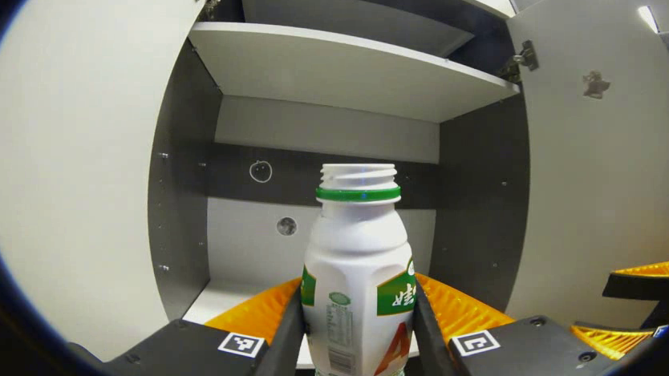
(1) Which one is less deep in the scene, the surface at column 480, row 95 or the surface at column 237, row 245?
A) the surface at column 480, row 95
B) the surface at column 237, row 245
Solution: A)
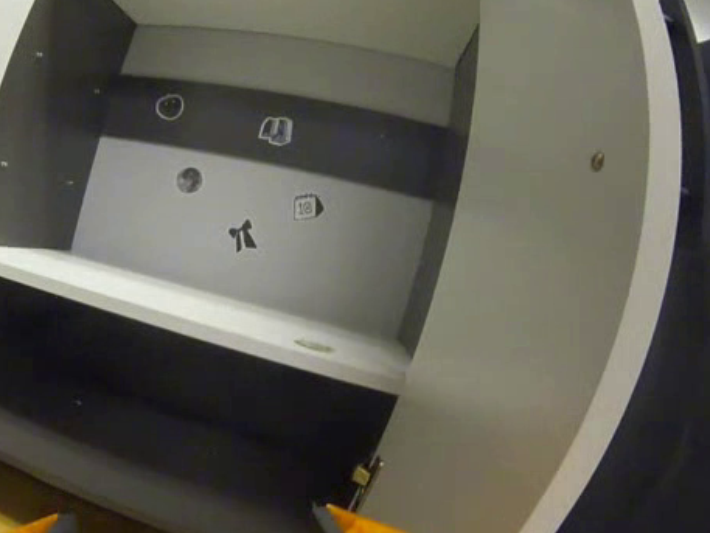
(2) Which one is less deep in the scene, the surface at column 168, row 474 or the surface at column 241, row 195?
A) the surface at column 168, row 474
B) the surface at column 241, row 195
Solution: A)
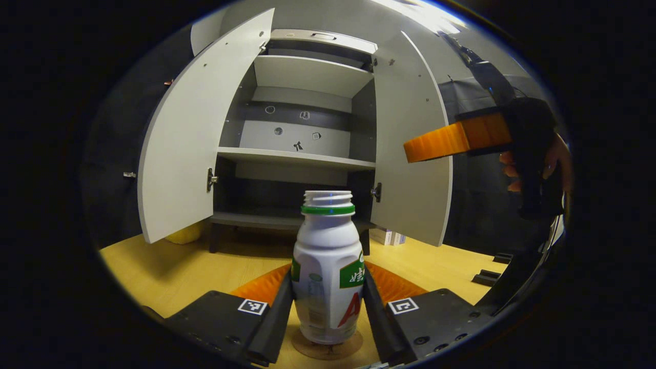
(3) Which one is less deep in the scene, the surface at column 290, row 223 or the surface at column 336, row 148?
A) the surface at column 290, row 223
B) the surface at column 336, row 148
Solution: A)
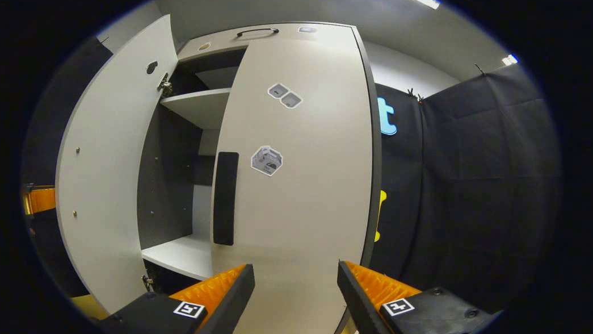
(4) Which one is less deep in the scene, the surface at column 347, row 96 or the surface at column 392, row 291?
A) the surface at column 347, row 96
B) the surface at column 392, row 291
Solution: B)
